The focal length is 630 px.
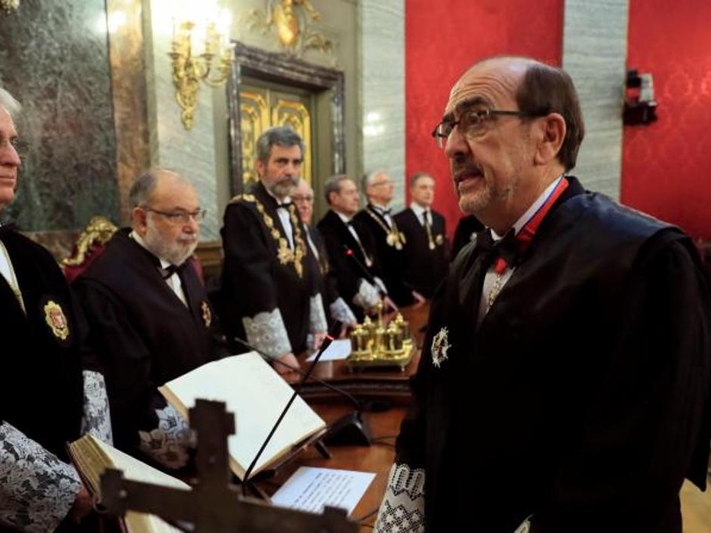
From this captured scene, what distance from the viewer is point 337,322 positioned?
1535 mm

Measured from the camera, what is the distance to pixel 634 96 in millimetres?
7637

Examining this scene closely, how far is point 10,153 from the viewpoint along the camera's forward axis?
174 centimetres

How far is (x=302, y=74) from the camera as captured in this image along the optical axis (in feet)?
20.8

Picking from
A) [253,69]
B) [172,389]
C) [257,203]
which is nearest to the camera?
[172,389]

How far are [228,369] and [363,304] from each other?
11.0 ft

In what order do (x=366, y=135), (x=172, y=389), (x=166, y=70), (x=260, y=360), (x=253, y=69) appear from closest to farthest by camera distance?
(x=172, y=389), (x=260, y=360), (x=166, y=70), (x=253, y=69), (x=366, y=135)

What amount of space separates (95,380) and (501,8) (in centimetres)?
728

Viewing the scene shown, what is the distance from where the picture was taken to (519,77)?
1.30m

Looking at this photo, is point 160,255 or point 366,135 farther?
point 366,135

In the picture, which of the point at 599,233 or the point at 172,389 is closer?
the point at 599,233

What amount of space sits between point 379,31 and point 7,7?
4.78 meters

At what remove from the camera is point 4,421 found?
1.60 m

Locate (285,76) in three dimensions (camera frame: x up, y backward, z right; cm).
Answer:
(183, -610, -68)

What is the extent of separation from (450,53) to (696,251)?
7.25 meters

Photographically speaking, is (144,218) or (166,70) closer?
(144,218)

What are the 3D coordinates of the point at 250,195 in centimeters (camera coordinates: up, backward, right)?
(43, -376, -63)

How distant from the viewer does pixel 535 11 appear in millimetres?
7766

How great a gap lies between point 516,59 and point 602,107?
6.99 metres

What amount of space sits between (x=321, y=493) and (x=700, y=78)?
25.7 feet

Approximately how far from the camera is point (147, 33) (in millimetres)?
4306

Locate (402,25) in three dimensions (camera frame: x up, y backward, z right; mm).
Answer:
(2858, -7583, 546)

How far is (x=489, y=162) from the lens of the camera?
132 cm
